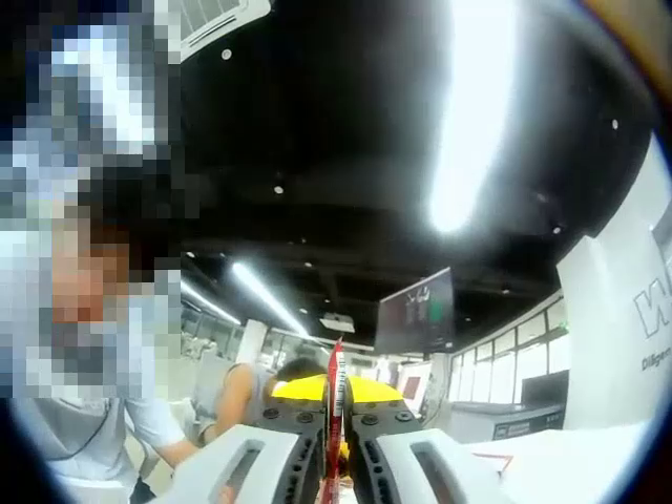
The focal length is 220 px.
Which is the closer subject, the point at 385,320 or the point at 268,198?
the point at 385,320

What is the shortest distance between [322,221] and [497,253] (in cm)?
220.8

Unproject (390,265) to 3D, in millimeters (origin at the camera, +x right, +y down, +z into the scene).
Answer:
(720, -114, 2905)

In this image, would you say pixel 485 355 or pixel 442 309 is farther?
pixel 485 355

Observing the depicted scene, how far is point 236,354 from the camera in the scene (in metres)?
5.307

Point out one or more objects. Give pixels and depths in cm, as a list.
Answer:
- dark hanging screen (419, 311): 99.4 cm

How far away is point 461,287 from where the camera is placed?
2.924m

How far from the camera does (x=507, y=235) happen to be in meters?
1.960

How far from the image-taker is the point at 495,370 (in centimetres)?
365.2

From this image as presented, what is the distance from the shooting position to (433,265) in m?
2.712

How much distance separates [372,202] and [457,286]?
6.096ft

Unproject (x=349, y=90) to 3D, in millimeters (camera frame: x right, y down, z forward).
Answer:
(97, -1363, 1235)

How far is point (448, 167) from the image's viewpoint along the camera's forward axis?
1.354m

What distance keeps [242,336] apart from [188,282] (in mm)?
2058

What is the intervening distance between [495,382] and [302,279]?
4617mm

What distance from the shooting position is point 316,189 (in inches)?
84.90

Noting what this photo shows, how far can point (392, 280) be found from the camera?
319.0 cm

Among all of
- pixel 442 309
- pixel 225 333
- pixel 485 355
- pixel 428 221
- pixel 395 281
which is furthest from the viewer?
pixel 225 333
